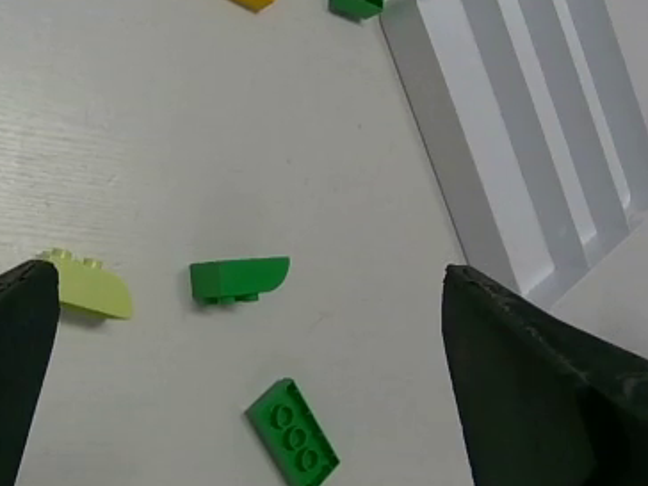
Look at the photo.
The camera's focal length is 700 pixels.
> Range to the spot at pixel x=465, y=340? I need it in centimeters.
13.4 centimeters
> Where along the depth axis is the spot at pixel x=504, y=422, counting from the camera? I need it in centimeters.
11.2 centimeters
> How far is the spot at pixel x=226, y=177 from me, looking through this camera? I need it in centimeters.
41.4 centimeters
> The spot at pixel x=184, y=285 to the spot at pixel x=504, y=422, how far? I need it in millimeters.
297 millimeters
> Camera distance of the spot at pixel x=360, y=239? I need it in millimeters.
479 millimeters
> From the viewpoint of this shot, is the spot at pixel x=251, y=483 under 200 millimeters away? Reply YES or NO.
NO
